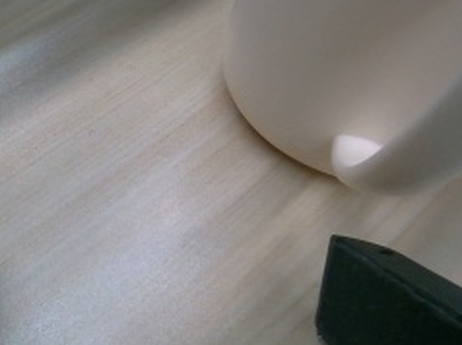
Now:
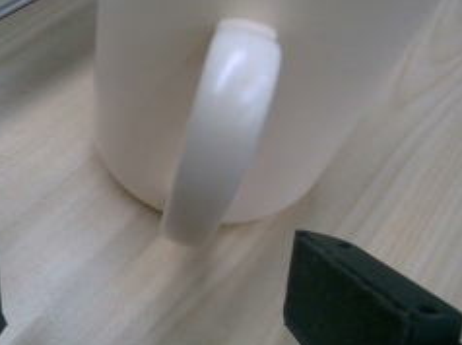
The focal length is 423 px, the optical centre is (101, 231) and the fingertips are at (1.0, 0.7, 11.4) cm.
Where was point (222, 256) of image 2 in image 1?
[378, 225]
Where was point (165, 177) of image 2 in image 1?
[331, 126]
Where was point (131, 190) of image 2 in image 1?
[267, 137]
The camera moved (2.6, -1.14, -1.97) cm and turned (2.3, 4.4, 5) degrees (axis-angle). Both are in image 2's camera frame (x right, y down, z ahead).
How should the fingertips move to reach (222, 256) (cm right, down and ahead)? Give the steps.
Match in image 1: (378, 225)
Lens distortion: small
With the camera's turn undone = (378, 225) rotated by (-2.3, -4.4, -5) degrees = (333, 220)
Shift in x = 333 - 222 = 111 px
Pixels from centre = 333 - 101 = 232 px
Depth = (focal length * move right - pixels from centre * move ahead) / shift = (423 * 2.6 - 232 * (-1.97)) / 111 = (1099.8 - (-457.04)) / 111 = 1556.84 / 111 = 14.0 cm
Right of the camera = (x - centre x) * depth / focal length = (222 - 101) * 14.0 / 423 = 4.0 cm
Down from the camera = (y - centre y) * depth / focal length = (256 - 231) * 14.0 / 423 = 0.8 cm
Offset = (right, down, depth) - fingertips = (4.0, 0.8, 14.0) - (1.0, 0.7, 11.4) = (3.0, 0.1, 2.6) cm
Would closing now pinch that exact spot? no
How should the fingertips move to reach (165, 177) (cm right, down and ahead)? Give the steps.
Match in image 1: (331, 126)
Lens distortion: small
With the camera's turn undone = (331, 126) rotated by (-2.3, -4.4, -5) degrees = (280, 130)
Shift in x = 280 - 165 = 115 px
Pixels from centre = 280 - 101 = 179 px
Depth = (focal length * move right - pixels from centre * move ahead) / shift = (423 * 2.6 - 179 * (-1.97)) / 115 = (1099.8 - (-352.63)) / 115 = 1452.43 / 115 = 12.6 cm
Right of the camera = (x - centre x) * depth / focal length = (165 - 101) * 12.6 / 423 = 1.9 cm
Down from the camera = (y - centre y) * depth / focal length = (177 - 231) * 12.6 / 423 = -1.6 cm
Offset = (right, down, depth) - fingertips = (1.9, -1.6, 12.6) - (1.0, 0.7, 11.4) = (0.9, -2.3, 1.2) cm
Would closing now pinch that exact spot? no
